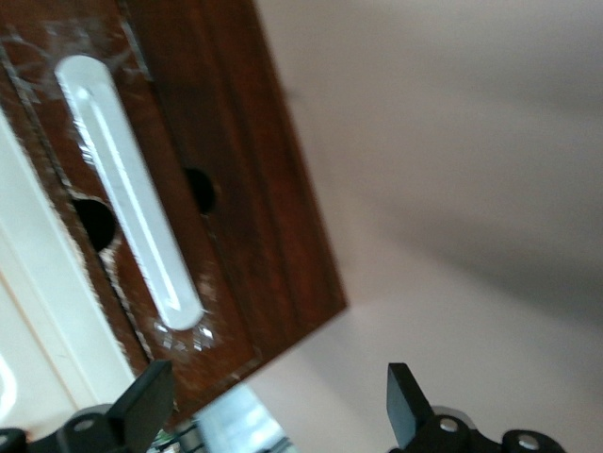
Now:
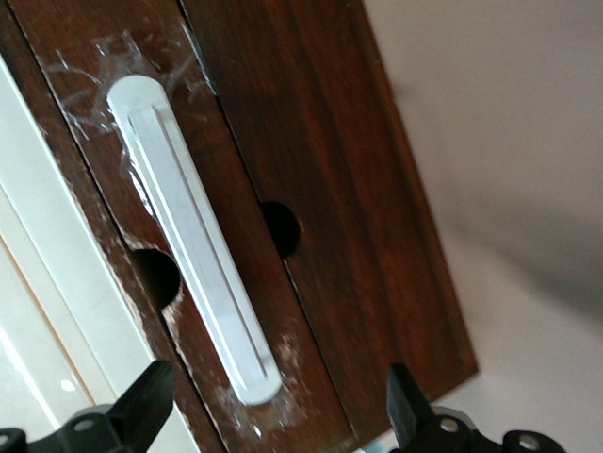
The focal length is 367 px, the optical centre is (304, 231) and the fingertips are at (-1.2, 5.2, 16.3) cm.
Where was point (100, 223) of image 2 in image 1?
[47, 175]
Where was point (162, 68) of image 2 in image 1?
[105, 53]
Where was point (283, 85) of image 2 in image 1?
[204, 80]
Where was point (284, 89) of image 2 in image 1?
[205, 83]
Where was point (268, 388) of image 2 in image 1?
[192, 318]
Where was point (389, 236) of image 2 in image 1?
[283, 201]
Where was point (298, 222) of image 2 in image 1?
[215, 185]
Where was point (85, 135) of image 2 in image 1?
[37, 99]
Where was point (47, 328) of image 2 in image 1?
out of view
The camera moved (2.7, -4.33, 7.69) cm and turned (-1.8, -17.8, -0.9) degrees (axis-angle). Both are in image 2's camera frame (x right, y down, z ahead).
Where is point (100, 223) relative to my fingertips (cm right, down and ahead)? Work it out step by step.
Same point in image 1: (47, 175)
Lens distortion: small
Without the rotation = (47, 175) rotated by (1.8, 17.8, 0.9) degrees = (190, 169)
Disparity in x = 190 - 100 = 90 px
Pixels from centre = 190 - 304 = -114 px
Depth = (focal length · move right - pixels from centre · move ahead) / disparity = (367 · 2.7 - (-114) · 7.69) / 90 = (990.9 - (-876.66)) / 90 = 1867.56 / 90 = 20.8 cm
Right of the camera = (x - centre x) · depth / focal length = (100 - 304) · 20.8 / 367 = -11.6 cm
Down from the camera = (y - centre y) · depth / focal length = (223 - 231) · 20.8 / 367 = -0.5 cm
From the fingertips = (right, down, depth) - fingertips = (-11.6, -0.5, 20.8) - (-1.2, 5.2, 16.3) = (-10.4, -5.7, 4.5) cm
Would the fingertips close on that exact spot? no
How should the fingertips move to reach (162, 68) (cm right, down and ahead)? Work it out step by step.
Same point in image 1: (105, 53)
Lens distortion: small
Without the rotation = (105, 53) rotated by (1.8, 17.8, 0.9) degrees = (236, 56)
Disparity in x = 236 - 162 = 74 px
Pixels from centre = 236 - 304 = -68 px
Depth = (focal length · move right - pixels from centre · move ahead) / disparity = (367 · 2.7 - (-68) · 7.69) / 74 = (990.9 - (-522.92)) / 74 = 1513.82 / 74 = 20.5 cm
Right of the camera ≈ -8.0 cm
Down from the camera ≈ -9.2 cm
From the fingertips = (right, down, depth) - fingertips = (-8.0, -9.2, 20.5) - (-1.2, 5.2, 16.3) = (-6.8, -14.4, 4.2) cm
Would the fingertips close on that exact spot? no
